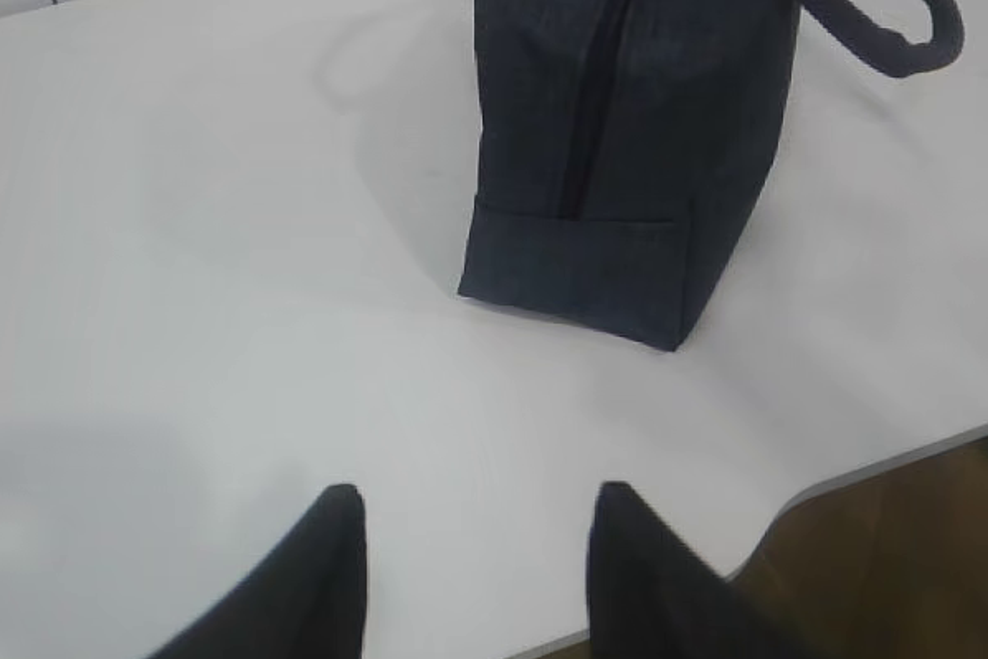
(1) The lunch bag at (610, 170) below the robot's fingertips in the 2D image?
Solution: no
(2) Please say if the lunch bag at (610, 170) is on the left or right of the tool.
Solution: right
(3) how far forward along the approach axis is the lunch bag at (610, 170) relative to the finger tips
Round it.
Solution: about 26 cm
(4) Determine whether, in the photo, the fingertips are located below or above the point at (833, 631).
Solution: above
